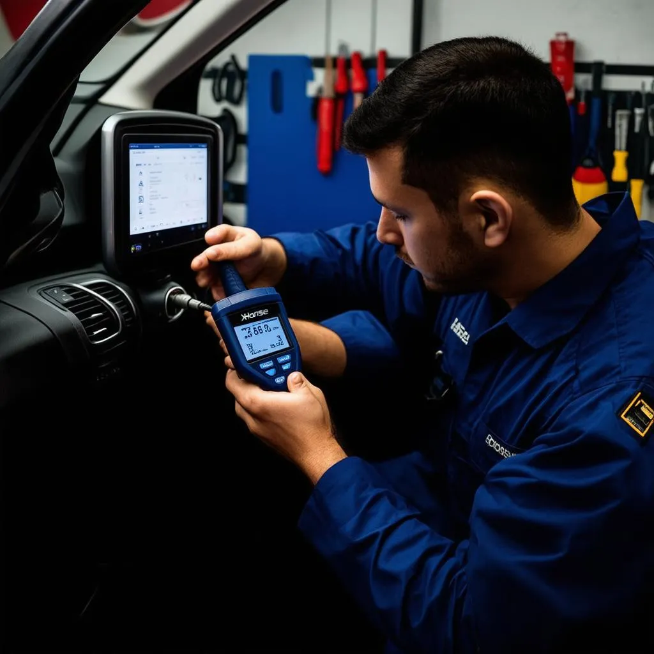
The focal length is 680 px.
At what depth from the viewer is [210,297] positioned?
128cm

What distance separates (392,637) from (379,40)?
6.92ft

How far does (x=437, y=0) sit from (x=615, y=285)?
1821 mm

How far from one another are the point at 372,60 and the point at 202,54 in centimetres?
121

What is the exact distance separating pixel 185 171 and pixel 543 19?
1632 mm

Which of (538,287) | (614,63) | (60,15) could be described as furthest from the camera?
(614,63)

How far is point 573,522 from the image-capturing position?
2.09 ft

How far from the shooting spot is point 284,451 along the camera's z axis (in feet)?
2.71

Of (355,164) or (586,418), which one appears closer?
(586,418)

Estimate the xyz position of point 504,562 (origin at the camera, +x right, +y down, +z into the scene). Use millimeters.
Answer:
(170, 225, 655)

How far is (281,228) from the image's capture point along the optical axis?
258 centimetres

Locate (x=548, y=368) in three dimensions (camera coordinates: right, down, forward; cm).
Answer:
(26, 5, 81)

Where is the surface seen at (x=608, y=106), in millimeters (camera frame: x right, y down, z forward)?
(884, -689, 2146)

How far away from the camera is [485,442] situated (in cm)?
88

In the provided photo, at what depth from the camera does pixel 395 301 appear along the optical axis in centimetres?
127

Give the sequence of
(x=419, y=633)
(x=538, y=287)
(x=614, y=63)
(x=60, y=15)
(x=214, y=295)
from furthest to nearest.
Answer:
(x=614, y=63) > (x=214, y=295) > (x=538, y=287) > (x=419, y=633) > (x=60, y=15)

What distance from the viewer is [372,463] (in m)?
1.28

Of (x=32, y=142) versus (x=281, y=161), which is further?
(x=281, y=161)

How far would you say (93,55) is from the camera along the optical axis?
637 millimetres

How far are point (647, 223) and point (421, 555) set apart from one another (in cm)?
56

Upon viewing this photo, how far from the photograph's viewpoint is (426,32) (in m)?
2.33

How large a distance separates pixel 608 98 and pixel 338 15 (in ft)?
3.14

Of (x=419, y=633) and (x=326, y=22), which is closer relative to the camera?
(x=419, y=633)
